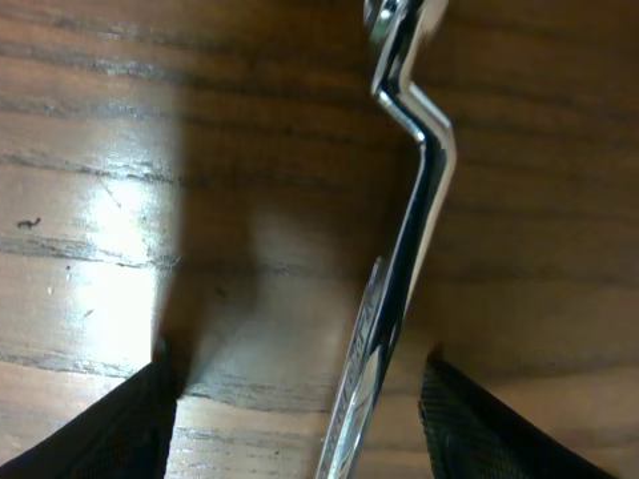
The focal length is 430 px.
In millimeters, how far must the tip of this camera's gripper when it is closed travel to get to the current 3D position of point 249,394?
11

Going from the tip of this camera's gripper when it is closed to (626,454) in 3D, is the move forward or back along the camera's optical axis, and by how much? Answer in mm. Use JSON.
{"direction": "forward", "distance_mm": 17}

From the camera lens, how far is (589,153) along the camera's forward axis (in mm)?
75

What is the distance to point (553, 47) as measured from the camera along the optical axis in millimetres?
67

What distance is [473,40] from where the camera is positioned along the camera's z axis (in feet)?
0.217

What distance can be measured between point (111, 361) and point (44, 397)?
2.1 centimetres

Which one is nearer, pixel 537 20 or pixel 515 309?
pixel 537 20

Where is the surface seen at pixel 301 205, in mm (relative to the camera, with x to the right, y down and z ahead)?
(-3, -6, 77)

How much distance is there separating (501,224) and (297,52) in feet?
0.155

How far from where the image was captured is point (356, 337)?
0.298 feet

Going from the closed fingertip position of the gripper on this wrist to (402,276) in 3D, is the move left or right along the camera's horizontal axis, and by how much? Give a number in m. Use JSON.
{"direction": "right", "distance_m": 0.021}

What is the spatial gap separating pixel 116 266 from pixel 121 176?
19 millimetres

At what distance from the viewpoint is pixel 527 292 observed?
0.289ft

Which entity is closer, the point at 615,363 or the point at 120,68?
the point at 120,68

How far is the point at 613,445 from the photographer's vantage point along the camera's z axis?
11.0 cm

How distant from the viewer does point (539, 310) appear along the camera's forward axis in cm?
9.0

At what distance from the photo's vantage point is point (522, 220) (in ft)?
0.264

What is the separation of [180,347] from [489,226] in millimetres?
67

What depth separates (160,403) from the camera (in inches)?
3.61

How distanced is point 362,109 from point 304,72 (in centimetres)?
1.1

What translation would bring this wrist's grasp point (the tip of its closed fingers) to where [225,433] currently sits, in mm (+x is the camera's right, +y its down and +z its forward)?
(-17, 13, 9)

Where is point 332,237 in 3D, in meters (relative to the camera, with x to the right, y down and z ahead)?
(0.002, 0.000, 0.080)

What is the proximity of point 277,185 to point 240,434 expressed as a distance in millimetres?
65

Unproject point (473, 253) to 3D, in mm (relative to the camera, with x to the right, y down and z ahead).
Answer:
(29, 3, 83)
